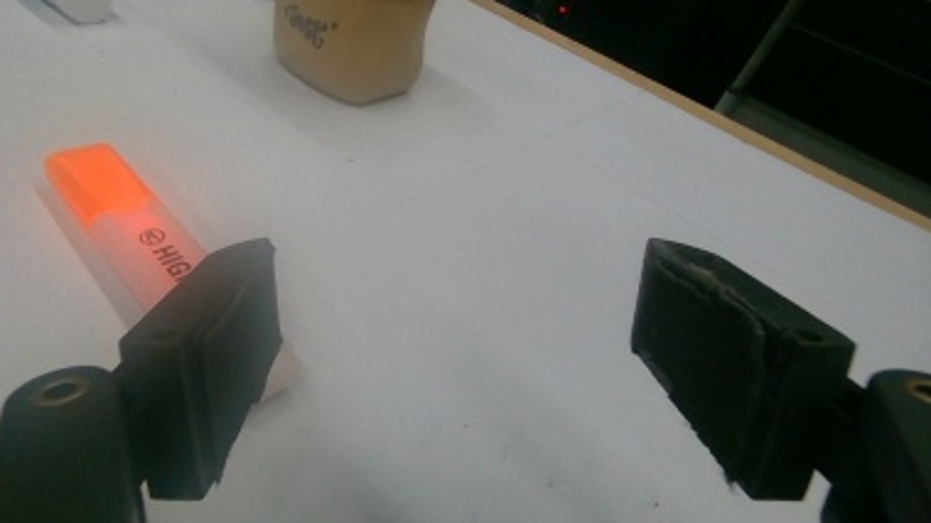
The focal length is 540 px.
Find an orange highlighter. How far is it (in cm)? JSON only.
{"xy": [153, 251], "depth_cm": 15.9}
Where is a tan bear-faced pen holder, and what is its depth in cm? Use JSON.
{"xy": [354, 6], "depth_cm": 25.0}
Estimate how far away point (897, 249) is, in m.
0.30
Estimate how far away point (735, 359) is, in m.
0.07
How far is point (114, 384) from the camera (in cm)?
6.5
